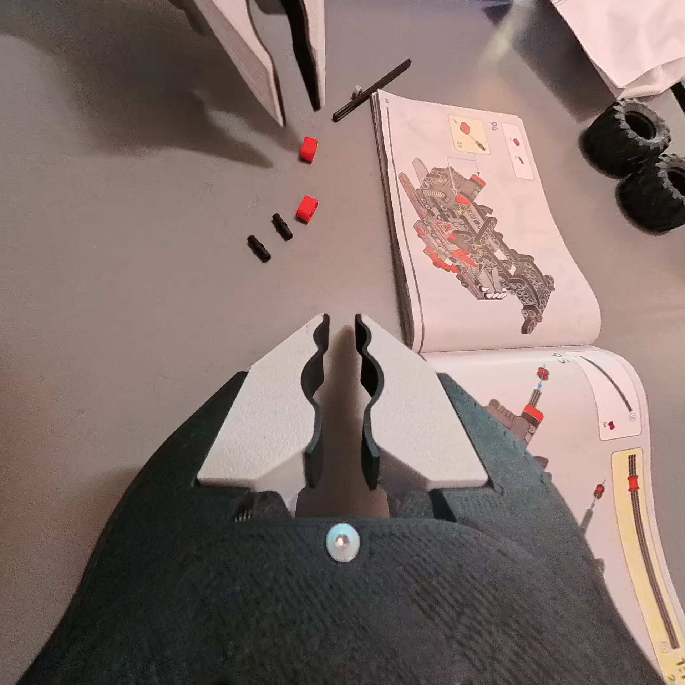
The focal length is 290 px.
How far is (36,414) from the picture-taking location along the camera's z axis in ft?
0.41

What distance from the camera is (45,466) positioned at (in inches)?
4.73

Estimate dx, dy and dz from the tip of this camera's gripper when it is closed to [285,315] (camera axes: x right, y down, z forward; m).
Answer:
(-0.031, 0.000, 0.005)

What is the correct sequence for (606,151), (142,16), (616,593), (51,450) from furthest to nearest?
1. (606,151)
2. (142,16)
3. (616,593)
4. (51,450)

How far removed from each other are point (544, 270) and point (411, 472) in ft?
0.61

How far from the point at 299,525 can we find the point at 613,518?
195mm

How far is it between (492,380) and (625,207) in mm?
210

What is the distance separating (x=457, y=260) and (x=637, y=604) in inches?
8.09

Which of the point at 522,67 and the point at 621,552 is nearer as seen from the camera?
the point at 621,552

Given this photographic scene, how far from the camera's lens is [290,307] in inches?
6.26

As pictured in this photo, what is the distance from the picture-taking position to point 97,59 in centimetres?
17.8

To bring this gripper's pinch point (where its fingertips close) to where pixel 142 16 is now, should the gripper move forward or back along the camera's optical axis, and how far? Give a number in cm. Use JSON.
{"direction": "forward", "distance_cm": 4.1}

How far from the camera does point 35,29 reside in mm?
176

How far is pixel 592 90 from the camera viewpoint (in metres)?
0.27

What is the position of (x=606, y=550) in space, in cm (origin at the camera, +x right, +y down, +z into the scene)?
(13.9, 10.9, 15.1)

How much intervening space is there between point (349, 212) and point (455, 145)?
0.349 ft

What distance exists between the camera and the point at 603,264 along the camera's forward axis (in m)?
0.21

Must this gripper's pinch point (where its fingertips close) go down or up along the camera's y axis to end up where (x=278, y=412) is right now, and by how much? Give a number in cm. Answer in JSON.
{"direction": "down", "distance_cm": 3.4}

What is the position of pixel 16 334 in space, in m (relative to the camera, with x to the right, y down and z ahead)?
(-0.149, -0.004, 0.131)

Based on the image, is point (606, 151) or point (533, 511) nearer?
point (533, 511)

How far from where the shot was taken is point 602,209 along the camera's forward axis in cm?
22.7

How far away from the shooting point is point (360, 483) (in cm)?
14.1

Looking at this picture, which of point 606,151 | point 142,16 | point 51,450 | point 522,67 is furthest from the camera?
point 522,67

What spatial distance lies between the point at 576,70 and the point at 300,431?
0.42 meters

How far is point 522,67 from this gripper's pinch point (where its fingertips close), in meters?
0.30

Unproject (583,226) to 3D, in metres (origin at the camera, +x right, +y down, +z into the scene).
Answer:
(0.183, -0.088, 0.218)

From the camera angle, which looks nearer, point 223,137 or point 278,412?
point 278,412
